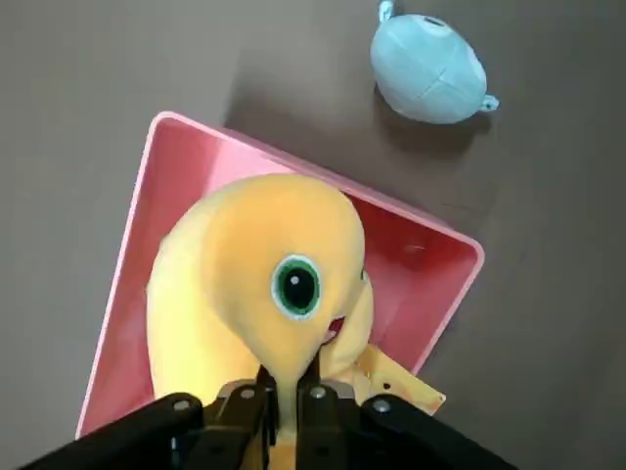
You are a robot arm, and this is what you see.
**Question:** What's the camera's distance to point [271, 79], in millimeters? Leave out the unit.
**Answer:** 329

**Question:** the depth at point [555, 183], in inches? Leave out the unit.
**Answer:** 12.6

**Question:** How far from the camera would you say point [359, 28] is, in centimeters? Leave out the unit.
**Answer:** 30.9

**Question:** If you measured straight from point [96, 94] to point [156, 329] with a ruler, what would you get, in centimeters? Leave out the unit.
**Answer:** 28.5

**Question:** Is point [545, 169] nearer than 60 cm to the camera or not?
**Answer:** Yep

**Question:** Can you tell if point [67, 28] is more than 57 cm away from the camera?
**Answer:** Nope

